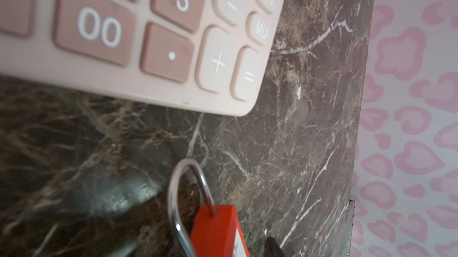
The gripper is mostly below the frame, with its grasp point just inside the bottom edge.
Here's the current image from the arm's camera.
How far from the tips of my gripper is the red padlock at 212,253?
0.3 inches from the fingertips.

